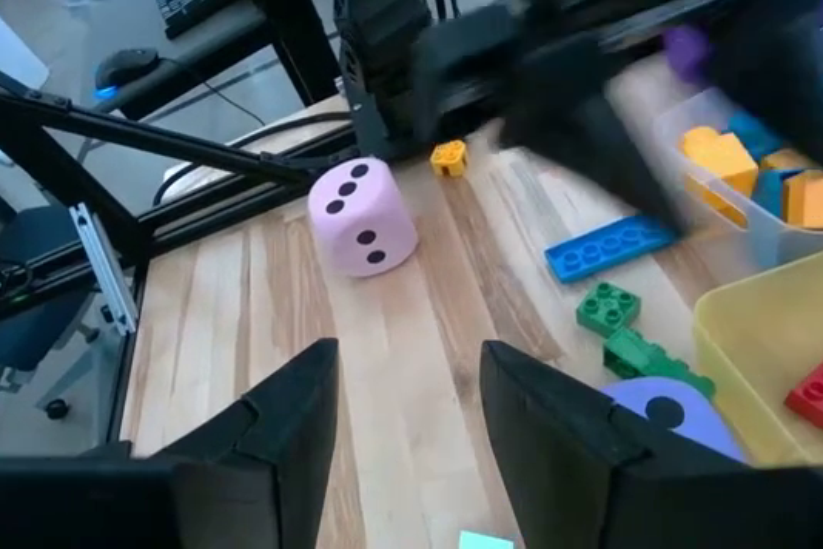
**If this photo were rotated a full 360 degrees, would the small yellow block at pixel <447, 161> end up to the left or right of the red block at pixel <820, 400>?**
left

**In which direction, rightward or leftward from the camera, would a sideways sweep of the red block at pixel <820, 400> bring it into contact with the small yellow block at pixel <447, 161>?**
leftward

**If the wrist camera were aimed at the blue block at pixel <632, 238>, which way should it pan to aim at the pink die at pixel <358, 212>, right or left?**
left

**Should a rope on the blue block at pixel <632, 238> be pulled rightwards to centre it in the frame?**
no

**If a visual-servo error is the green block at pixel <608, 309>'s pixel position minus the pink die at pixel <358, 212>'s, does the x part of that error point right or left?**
right

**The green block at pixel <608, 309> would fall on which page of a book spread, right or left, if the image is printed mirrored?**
left

